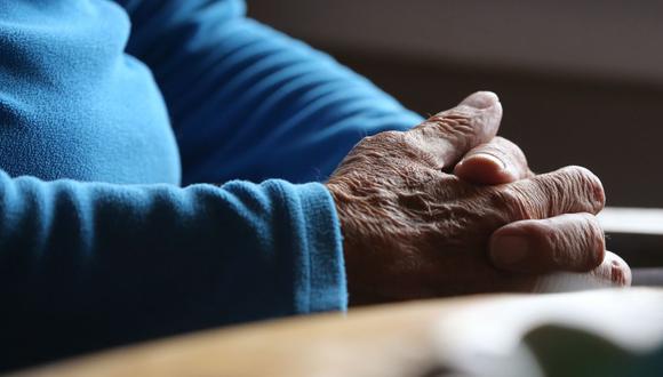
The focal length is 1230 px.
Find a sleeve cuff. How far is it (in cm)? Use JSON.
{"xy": [318, 251], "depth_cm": 59.2}
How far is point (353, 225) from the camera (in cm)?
63.0
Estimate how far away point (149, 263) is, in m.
0.572
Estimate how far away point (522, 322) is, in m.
0.459
